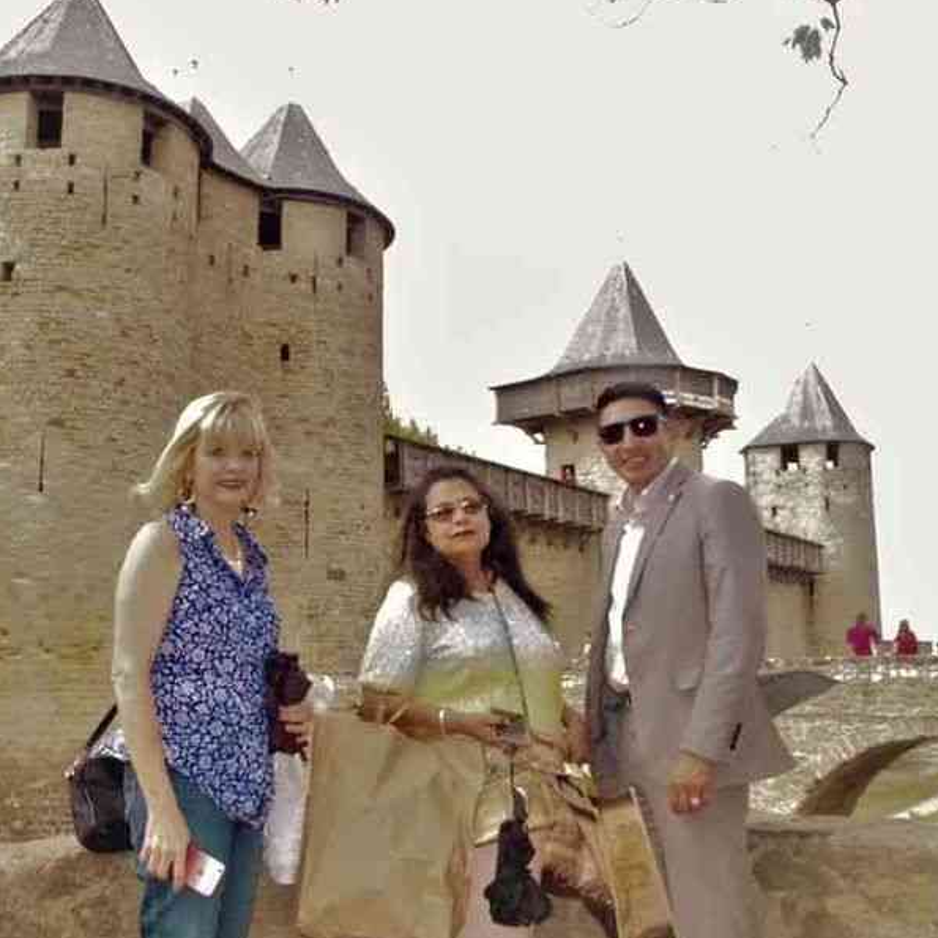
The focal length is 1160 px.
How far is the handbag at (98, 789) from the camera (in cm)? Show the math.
Opposite edges: (111, 704), (120, 853)
True size ≈ 29.7 cm
Size in the image = sqrt((120 - 111)^2 + (853 - 704)^2) = 149 px
Distance from the camera = focal length * true size / size in the image = 1160 * 29.7 / 149 = 231.2 cm
